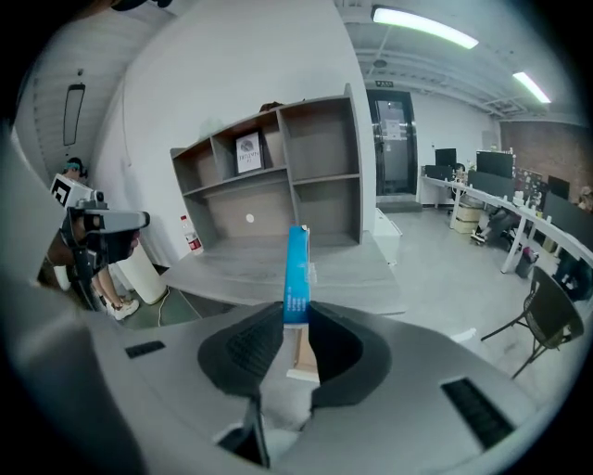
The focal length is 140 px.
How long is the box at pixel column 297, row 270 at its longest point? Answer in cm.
I'd put the box at pixel column 297, row 270 at 9.0 cm.
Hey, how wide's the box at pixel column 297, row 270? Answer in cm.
roughly 2.1 cm
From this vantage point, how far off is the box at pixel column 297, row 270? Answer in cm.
Estimated at 12.1 cm.
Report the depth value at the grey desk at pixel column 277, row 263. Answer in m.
Maybe 0.521 m.
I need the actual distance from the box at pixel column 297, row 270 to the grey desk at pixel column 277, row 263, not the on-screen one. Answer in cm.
approx 41.4 cm
